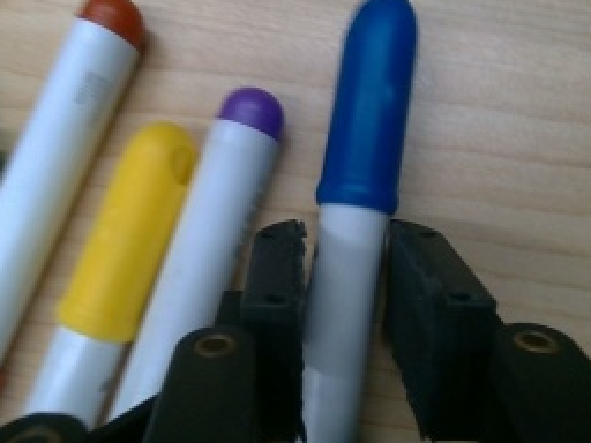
Depth reading at the blue marker at pixel (365, 146)? (in mm) Answer in a sentence.
=> The camera sees the blue marker at pixel (365, 146) at a depth of 105 mm.
Depth reading at pixel (109, 211)? (in mm) Tell me briefly.
=> The camera sees pixel (109, 211) at a depth of 107 mm.
Depth reading at pixel (213, 123)? (in mm) Tell me briefly.
=> The camera sees pixel (213, 123) at a depth of 120 mm.
Depth reading at pixel (61, 128)? (in mm) Tell me briefly.
=> The camera sees pixel (61, 128) at a depth of 111 mm.
Depth reading at pixel (151, 218)? (in mm) Tell me briefly.
=> The camera sees pixel (151, 218) at a depth of 107 mm.
Depth reading at pixel (377, 194)? (in mm) Tell me briefly.
=> The camera sees pixel (377, 194) at a depth of 100 mm.
Please estimate how far the blue marker at pixel (365, 146) lies from pixel (151, 218). (in mm) Answer in a sentence.
=> In the real scene, the blue marker at pixel (365, 146) and pixel (151, 218) are separated by 48 mm, point to point.
What distance separates pixel (377, 194) from pixel (61, 128)? (in mm) Answer in a sentence.
=> The actual distance between pixel (377, 194) and pixel (61, 128) is close to 71 mm.
